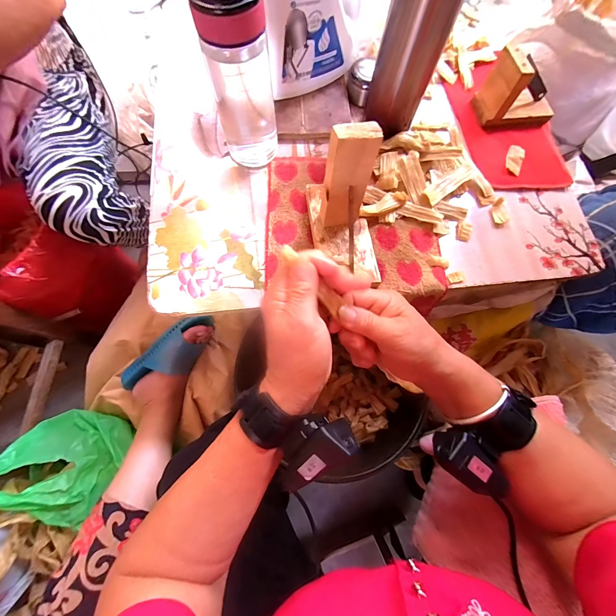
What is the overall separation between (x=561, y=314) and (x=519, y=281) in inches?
9.18

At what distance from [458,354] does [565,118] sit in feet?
2.164

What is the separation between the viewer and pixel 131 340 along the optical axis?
1.849 feet

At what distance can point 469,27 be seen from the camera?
1.649ft

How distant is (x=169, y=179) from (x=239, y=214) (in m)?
0.110

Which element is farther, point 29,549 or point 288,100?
point 29,549

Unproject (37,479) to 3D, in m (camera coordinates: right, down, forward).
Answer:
(-0.535, 0.338, 0.561)

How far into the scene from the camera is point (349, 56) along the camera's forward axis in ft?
1.371

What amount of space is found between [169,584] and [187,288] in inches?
10.72

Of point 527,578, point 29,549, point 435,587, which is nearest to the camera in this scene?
point 435,587

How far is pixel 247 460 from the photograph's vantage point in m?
0.229

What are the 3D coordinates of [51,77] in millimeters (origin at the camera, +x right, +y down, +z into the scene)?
(-464, -417, 513)

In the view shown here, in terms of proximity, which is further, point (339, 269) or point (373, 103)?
point (373, 103)

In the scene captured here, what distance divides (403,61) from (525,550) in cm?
56.5

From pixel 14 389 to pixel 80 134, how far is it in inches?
27.18

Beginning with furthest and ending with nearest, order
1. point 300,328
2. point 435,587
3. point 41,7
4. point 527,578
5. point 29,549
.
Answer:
point 29,549 > point 41,7 > point 527,578 > point 435,587 > point 300,328

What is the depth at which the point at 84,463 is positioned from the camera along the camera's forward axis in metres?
0.509

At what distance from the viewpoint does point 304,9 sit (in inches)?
12.99

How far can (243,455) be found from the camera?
0.228 meters

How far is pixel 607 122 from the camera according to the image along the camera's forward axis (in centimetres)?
55.0

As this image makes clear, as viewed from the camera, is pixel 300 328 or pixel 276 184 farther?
pixel 276 184

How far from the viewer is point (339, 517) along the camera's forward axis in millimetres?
686

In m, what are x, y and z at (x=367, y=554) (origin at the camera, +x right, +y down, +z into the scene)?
(0.132, 0.542, 0.624)
